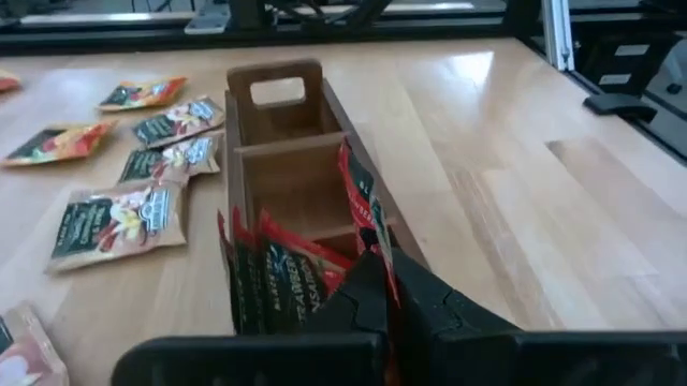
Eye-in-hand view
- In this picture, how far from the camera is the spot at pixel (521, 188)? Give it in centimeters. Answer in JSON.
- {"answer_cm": 24.8}
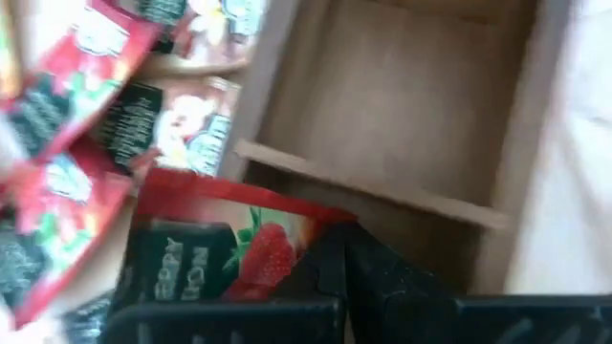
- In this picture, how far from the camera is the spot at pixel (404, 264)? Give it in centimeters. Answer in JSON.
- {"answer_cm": 7.1}
